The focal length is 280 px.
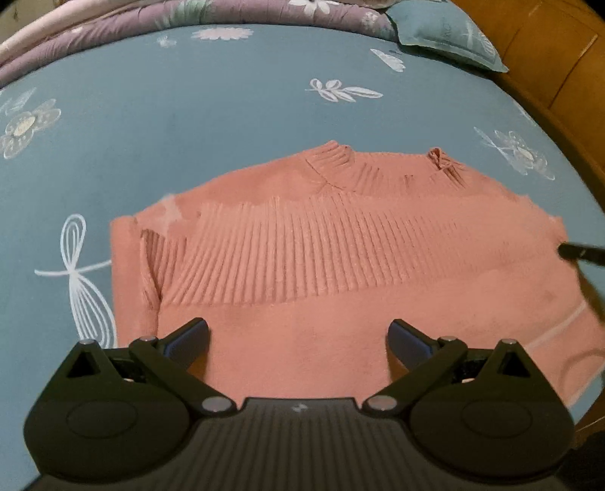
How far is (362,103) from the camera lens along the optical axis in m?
0.352

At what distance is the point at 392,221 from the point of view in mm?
209

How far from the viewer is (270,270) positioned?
6.70 inches

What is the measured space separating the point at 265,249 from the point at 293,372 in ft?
0.258

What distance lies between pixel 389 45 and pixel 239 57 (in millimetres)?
484

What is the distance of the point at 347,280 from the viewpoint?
0.174 metres

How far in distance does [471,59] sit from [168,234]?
971 millimetres

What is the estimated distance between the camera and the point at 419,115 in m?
0.368

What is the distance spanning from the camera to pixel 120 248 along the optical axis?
16.1 cm

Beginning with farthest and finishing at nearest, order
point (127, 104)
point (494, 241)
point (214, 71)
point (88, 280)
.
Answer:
point (214, 71)
point (127, 104)
point (494, 241)
point (88, 280)

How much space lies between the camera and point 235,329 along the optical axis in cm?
15.0

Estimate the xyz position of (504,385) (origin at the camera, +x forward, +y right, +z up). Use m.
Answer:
(0.056, 0.057, -0.036)

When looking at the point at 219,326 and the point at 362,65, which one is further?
the point at 362,65

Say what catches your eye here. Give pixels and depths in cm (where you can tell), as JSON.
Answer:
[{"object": "pillow", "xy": [446, 34]}, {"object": "salmon-pink knitted sweater", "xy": [340, 264], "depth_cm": 17.9}, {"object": "bed", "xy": [226, 125], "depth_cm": 28.2}]

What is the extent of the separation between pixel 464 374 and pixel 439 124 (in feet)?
1.338

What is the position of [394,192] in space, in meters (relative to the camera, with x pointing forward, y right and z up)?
(0.247, 0.088, 0.059)

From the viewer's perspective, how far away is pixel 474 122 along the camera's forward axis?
412 millimetres

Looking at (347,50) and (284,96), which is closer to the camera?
(284,96)
